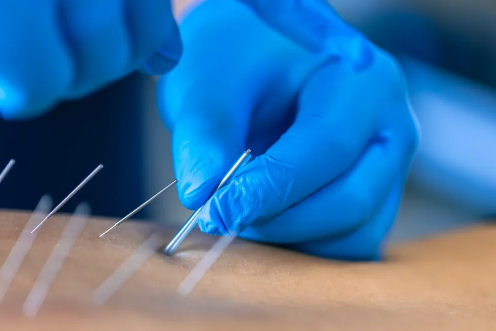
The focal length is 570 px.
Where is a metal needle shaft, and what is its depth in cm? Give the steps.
Pixel: (195, 214)
Endpoints: (165, 253), (250, 150)
Size in pixels = √((250 − 165)² + (253 − 150)²) = 134 px
True size ≈ 3.8 cm
Distance from the camera = focal length × true size ÷ size in pixels = 570 × 3.8 ÷ 134 = 16.2 cm
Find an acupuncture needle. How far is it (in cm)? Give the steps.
Pixel: (56, 260)
Endpoints: (26, 314), (86, 203)
Size in pixels = √((86 − 26)² + (314 − 203)²) = 126 px
True size ≈ 3.2 cm
Distance from the camera = focal length × true size ÷ size in pixels = 570 × 3.2 ÷ 126 = 14.5 cm
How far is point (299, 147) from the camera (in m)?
0.175
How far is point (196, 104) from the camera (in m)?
0.183
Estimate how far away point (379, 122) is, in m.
0.200
